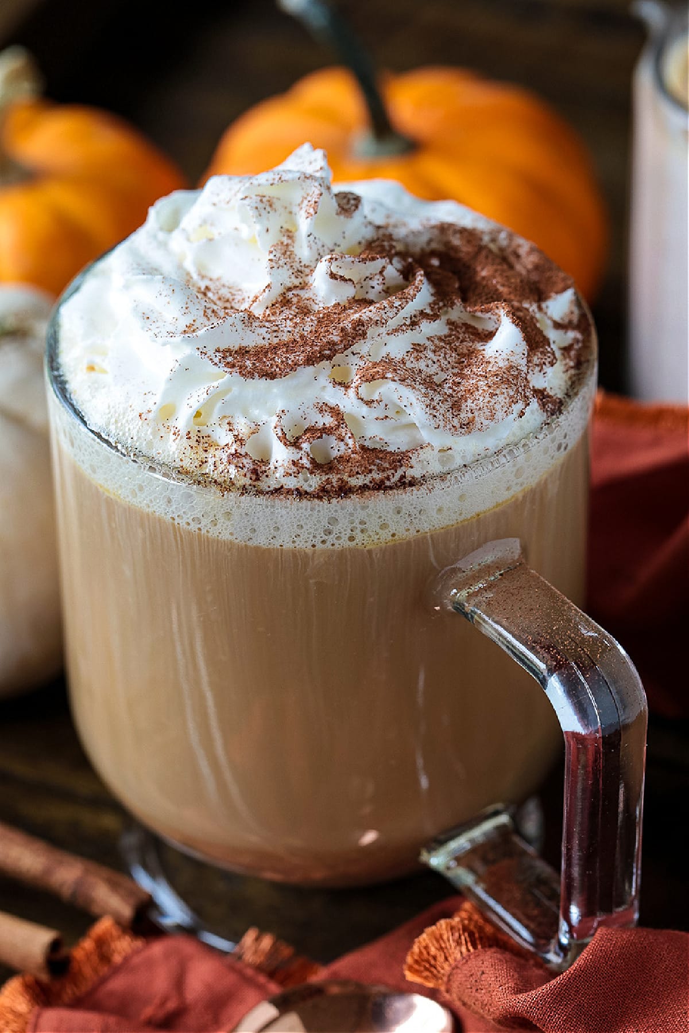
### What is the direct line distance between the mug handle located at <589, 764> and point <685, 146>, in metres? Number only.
0.161

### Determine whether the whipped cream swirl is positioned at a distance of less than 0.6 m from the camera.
yes

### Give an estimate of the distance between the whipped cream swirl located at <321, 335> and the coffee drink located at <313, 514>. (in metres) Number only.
0.029

